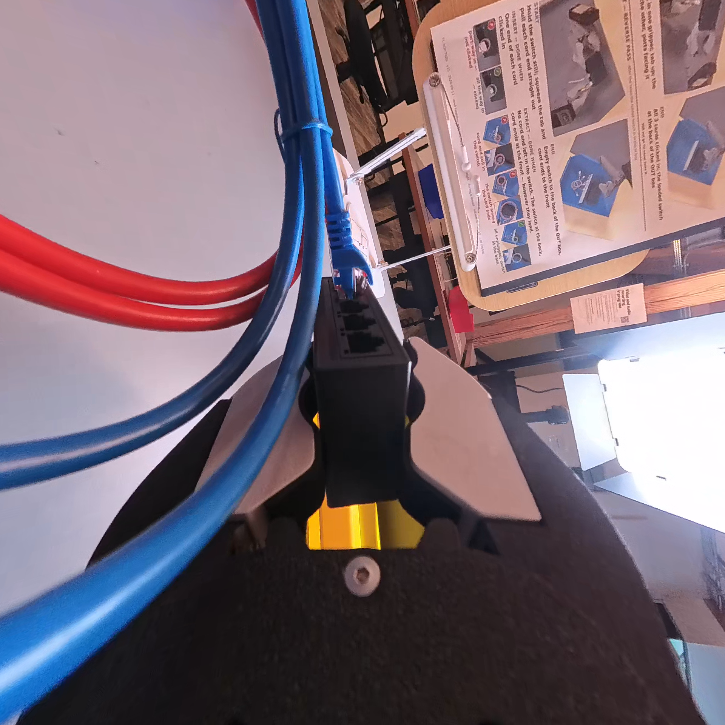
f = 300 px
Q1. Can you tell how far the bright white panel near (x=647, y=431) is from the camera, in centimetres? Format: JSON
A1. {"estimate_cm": 50.3}

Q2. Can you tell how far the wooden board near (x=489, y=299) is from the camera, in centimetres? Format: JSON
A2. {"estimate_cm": 40.0}

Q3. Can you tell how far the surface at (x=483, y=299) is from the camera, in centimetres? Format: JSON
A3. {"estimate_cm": 40.1}

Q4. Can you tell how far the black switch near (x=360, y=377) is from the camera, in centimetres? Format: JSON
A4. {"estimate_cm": 8.0}

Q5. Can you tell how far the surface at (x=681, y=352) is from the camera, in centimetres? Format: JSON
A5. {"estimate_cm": 43.2}

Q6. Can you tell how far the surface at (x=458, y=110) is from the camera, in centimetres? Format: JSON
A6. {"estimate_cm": 34.3}

